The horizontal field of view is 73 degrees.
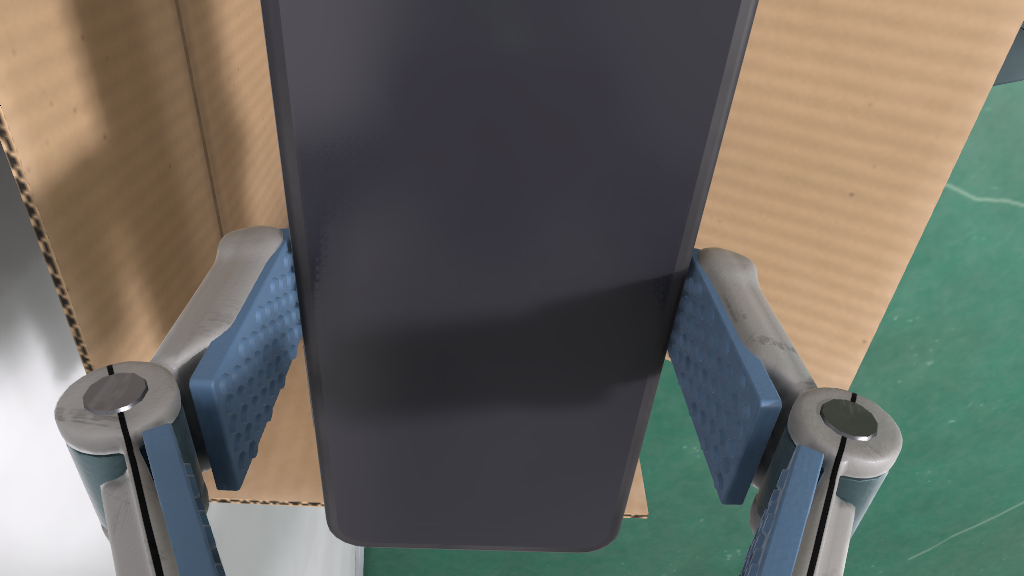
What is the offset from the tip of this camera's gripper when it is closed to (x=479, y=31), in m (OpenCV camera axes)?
(-0.001, -0.043, -0.030)

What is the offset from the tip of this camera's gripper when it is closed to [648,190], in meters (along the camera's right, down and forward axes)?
(0.028, -0.021, -0.014)

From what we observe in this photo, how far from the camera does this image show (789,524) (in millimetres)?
84

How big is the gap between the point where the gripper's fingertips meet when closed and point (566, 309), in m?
0.015

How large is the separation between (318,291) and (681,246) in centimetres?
7.0

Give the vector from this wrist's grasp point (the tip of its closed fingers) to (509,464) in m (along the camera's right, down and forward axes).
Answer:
(0.004, 0.037, 0.026)

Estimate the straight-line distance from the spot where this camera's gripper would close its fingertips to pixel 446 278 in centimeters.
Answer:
1.1

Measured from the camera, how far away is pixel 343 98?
0.366 ft

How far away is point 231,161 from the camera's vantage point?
1.026 feet

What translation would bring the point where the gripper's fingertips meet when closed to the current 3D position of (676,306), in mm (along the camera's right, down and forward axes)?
(37, -1, 1)

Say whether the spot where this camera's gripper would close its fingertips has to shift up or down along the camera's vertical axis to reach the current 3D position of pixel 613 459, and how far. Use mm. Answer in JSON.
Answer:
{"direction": "down", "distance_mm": 36}

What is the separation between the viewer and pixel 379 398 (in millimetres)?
149

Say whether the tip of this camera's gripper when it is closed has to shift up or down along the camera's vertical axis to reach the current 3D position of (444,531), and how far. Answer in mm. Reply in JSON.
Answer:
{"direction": "down", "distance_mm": 58}

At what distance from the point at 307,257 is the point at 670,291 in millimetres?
70

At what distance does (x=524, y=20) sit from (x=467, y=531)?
126 millimetres

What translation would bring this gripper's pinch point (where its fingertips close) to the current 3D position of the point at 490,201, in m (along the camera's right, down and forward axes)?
(0.000, -0.020, -0.014)

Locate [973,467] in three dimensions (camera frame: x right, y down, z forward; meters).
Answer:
(1.318, 0.513, 1.976)

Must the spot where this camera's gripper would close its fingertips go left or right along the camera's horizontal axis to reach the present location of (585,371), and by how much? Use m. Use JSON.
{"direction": "right", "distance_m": 0.020}

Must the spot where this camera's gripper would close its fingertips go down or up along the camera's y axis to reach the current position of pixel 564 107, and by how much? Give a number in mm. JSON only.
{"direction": "up", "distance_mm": 34}

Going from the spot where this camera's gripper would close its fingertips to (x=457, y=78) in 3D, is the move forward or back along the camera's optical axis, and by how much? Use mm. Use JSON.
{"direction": "back", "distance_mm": 26}
